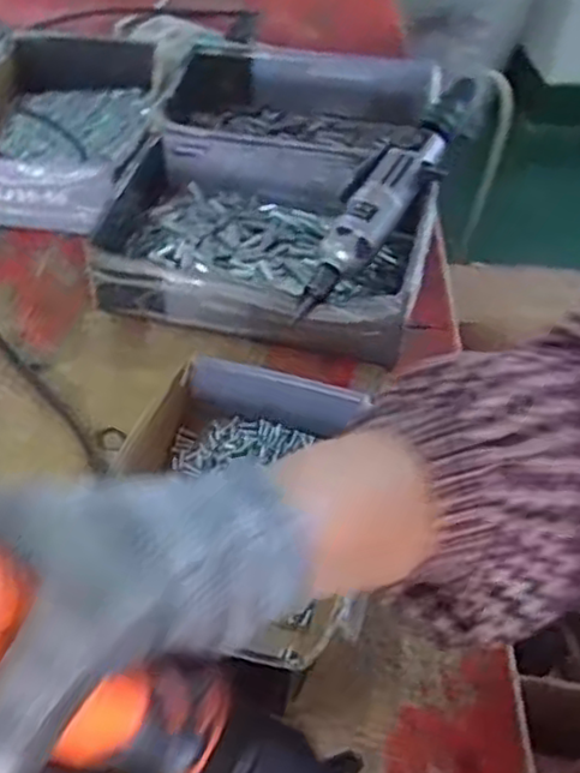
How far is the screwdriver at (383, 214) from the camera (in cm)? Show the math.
Edge pixels: (480, 82), (293, 319)
Physical size across the line of sight ≈ 22.4 cm
Apparent size = √((480 − 293)² + (319 − 82)²) = 302 px
Focal length ≈ 850 px
Depth = focal length × physical size ÷ apparent size = 850 × 22.4 ÷ 302 = 63.0 cm
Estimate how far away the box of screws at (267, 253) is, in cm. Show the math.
Edge pixels: (108, 206), (424, 268)
Physical size across the line of sight ≈ 25.3 cm
Apparent size = √((424 − 108)² + (268 − 206)²) = 322 px
Depth = focal length × physical size ÷ apparent size = 850 × 25.3 ÷ 322 = 66.8 cm
